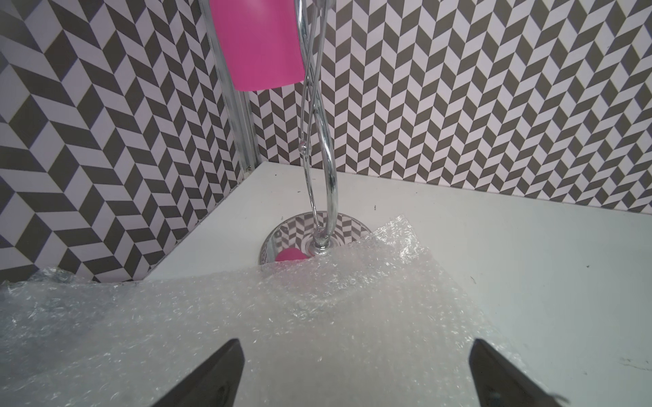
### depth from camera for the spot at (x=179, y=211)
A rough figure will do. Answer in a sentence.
In camera coordinates, the spot at (x=179, y=211) has a depth of 15 inches.

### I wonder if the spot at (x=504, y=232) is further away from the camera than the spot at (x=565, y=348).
Yep.

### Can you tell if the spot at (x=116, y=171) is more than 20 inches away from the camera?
Nope.

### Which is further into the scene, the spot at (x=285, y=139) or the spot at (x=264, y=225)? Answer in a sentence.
Between the spot at (x=285, y=139) and the spot at (x=264, y=225), the greater distance from the camera belongs to the spot at (x=285, y=139).

